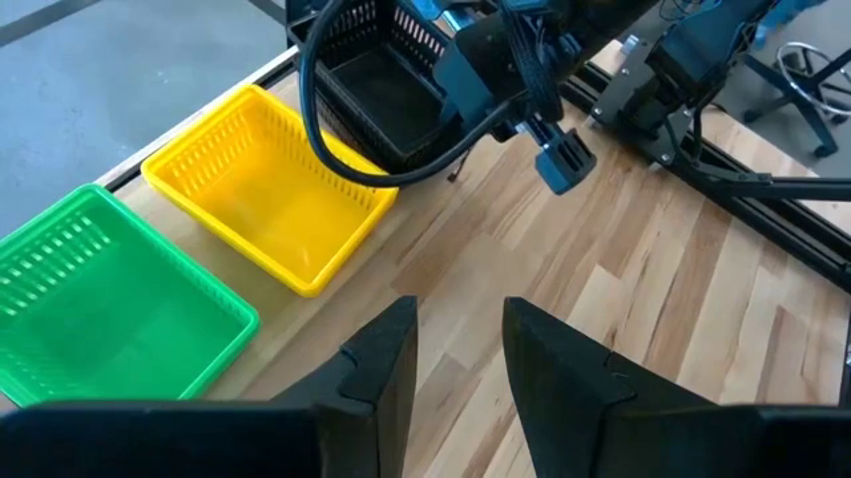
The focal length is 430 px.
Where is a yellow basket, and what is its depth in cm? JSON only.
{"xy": [266, 186], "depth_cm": 38.4}
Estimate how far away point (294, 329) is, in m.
0.349
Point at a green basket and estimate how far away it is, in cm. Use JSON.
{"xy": [108, 306], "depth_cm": 32.1}
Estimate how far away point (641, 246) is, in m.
0.519
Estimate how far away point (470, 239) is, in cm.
47.1
